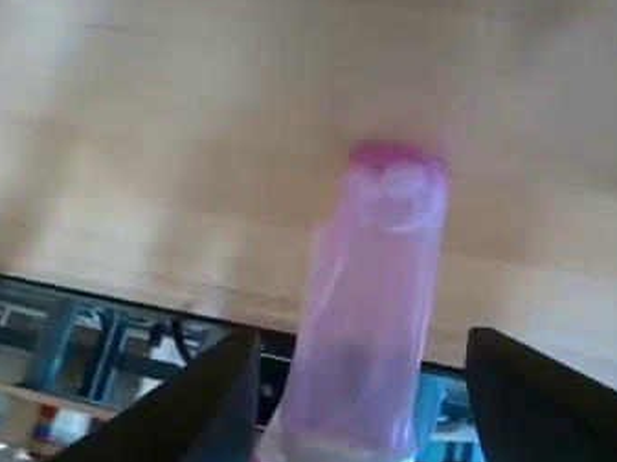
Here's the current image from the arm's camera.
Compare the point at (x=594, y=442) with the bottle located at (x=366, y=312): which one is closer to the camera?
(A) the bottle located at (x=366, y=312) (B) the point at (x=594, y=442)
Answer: B
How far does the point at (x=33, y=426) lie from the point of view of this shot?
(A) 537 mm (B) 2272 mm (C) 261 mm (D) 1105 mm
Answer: B
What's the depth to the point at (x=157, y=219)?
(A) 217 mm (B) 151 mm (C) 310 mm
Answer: A
